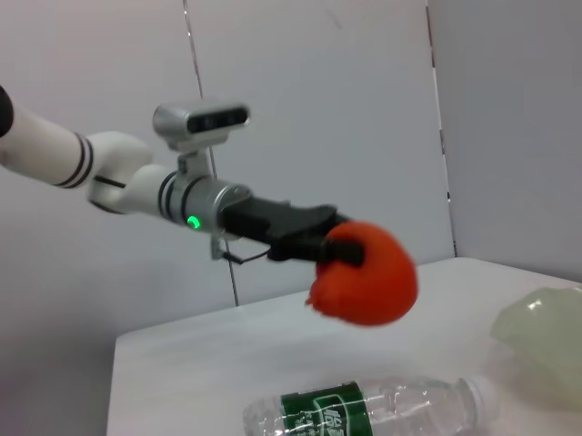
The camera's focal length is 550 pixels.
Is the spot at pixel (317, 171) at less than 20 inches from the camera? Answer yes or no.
No
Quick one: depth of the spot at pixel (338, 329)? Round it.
Approximately 27 inches
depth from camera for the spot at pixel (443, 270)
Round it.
Approximately 36 inches
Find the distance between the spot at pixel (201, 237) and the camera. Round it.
Approximately 33 inches
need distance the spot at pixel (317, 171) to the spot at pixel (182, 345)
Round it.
Approximately 14 inches
